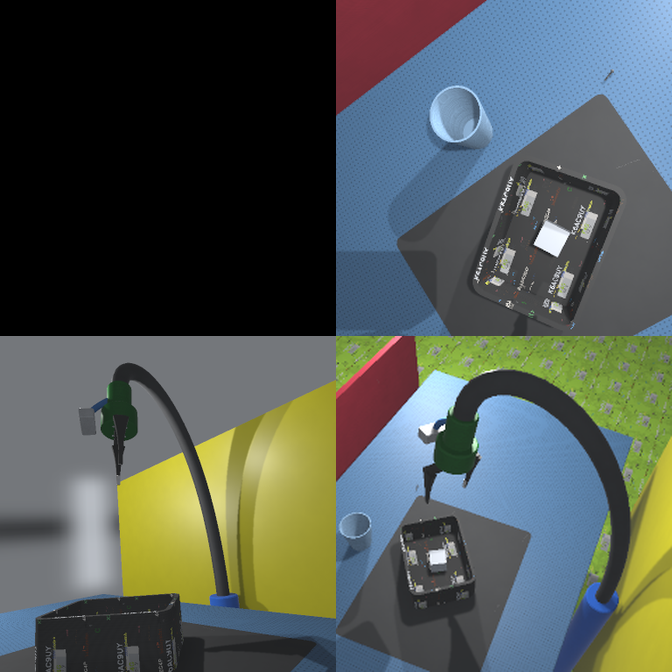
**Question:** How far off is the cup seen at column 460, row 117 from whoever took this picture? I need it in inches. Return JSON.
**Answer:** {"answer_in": 19.3}

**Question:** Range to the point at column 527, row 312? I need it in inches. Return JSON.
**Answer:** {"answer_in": 13.2}

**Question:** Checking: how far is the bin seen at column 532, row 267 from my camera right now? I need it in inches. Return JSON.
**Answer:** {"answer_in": 16.7}

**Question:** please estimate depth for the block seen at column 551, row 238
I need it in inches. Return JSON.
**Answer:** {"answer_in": 15.1}

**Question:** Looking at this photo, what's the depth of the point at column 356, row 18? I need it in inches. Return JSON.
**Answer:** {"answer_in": 22.2}

